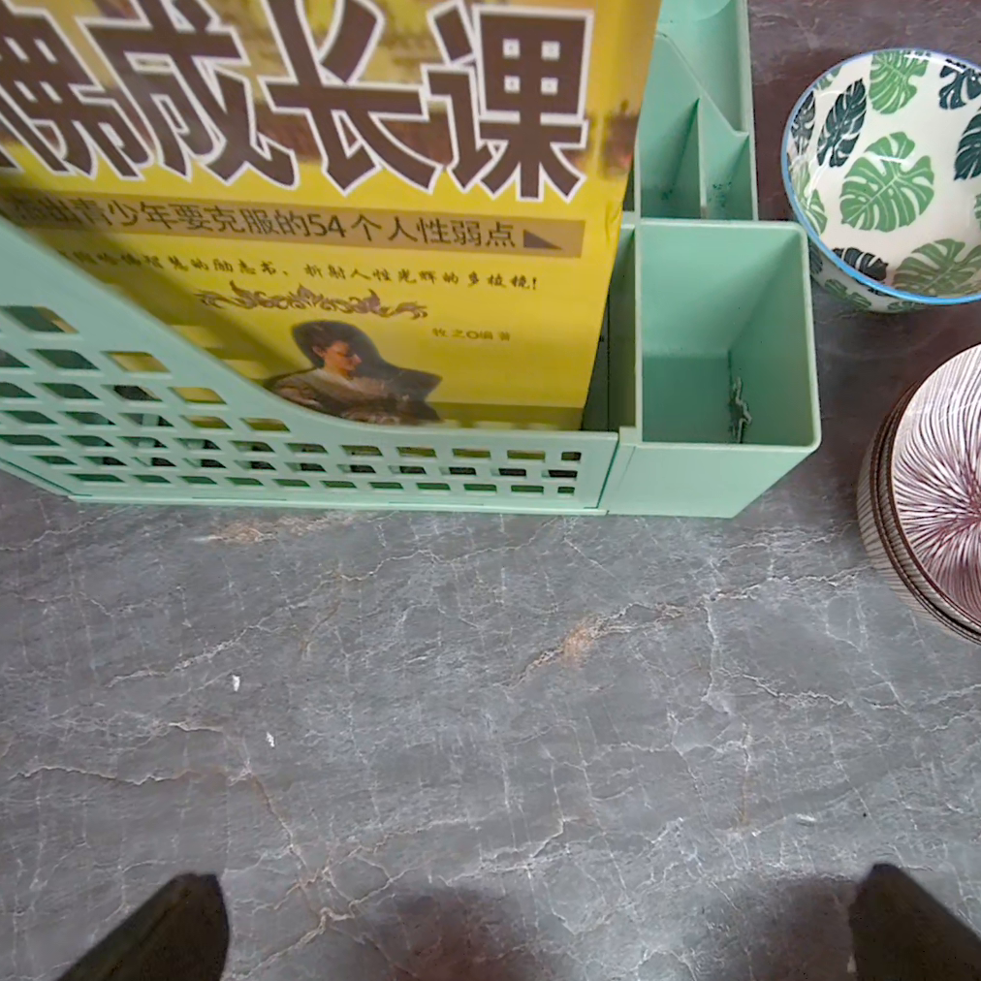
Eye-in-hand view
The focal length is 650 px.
> how much the gripper must go left-right, up-down and front-back for touching the yellow book? Tell me briefly.
4.3 centimetres left, 9.3 centimetres up and 8.5 centimetres forward in the hand's frame.
